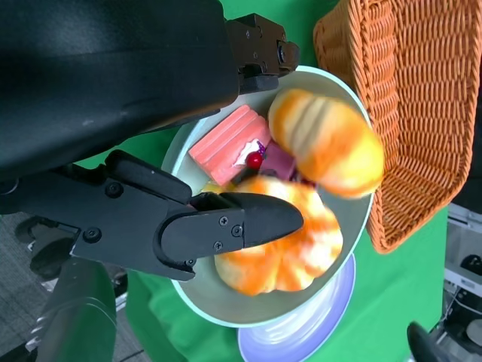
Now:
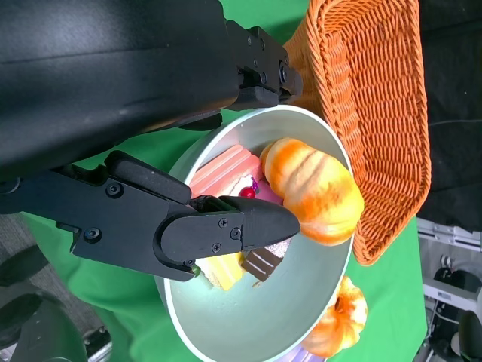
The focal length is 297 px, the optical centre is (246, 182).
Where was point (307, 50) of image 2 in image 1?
[346, 28]
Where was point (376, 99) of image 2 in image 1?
[422, 80]
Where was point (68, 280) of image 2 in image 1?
hidden
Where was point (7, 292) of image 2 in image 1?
[51, 233]
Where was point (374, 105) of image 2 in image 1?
[418, 86]
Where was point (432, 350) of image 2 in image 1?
[446, 332]
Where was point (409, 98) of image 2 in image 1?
[459, 81]
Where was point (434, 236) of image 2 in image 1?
[467, 224]
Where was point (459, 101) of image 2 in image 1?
out of view
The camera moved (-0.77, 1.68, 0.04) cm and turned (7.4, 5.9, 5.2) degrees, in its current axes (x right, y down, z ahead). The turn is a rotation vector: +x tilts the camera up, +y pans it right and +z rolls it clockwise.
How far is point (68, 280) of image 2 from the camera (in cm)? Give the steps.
In image 1: hidden, so can't triangulate
Depth by eye ≈ 22.7 cm
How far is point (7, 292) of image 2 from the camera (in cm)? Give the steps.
In image 1: (51, 233)
Lens distortion: small
With the camera's turn undone = (51, 233) rotated by (-7.4, -5.9, -5.2) degrees = (3, 301)
Parallax in y = 301 − 292 = 9 px, too small to triangulate
Depth by eye ≈ 57.5 cm
